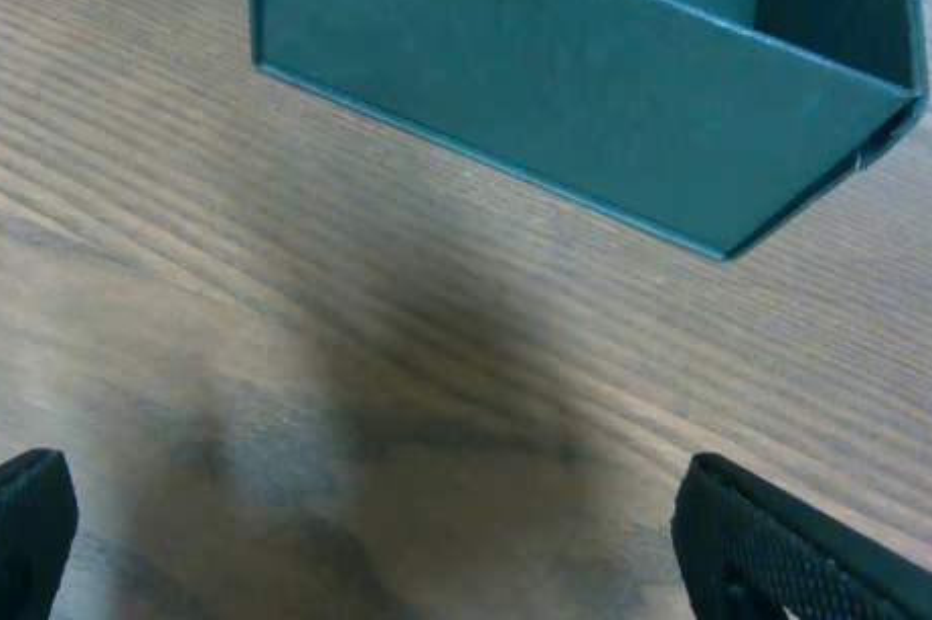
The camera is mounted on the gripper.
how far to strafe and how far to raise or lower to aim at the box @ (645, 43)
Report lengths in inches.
right: 2.8; up: 1.8
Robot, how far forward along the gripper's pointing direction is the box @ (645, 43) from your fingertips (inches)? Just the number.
4.2
